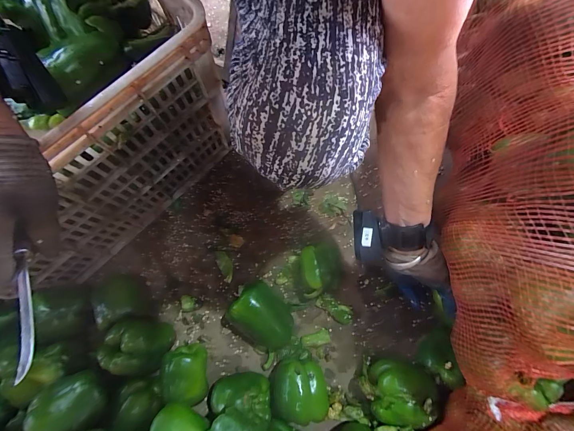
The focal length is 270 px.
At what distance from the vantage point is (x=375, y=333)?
506mm

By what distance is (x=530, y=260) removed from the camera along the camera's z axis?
250 mm

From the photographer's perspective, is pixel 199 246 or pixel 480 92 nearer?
pixel 480 92

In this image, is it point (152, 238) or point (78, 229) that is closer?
point (78, 229)

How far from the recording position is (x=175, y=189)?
1.851 ft

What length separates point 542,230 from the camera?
0.25 metres

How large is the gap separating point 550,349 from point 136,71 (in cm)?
51.0

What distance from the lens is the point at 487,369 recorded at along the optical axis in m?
0.29

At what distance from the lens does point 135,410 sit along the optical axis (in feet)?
1.34

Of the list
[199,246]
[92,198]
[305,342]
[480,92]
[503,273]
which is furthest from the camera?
[199,246]

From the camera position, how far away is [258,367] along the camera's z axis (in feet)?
1.61

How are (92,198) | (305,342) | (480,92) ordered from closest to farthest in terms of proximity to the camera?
(480,92), (92,198), (305,342)

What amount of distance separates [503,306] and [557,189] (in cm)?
11.9

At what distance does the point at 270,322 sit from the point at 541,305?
0.34 meters

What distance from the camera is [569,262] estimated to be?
0.23 m

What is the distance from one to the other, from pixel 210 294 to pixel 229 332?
0.08 meters

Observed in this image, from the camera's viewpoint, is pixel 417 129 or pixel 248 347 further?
pixel 248 347

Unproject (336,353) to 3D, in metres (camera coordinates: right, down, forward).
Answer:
(0.092, 0.254, 0.497)

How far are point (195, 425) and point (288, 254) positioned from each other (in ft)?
0.99

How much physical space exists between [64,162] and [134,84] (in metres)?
0.13

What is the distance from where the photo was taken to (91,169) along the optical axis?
0.37 m

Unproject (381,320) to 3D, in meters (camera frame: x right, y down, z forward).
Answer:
(0.179, 0.199, 0.511)

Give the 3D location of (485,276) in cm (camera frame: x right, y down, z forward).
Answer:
(20.8, 6.4, 28.3)
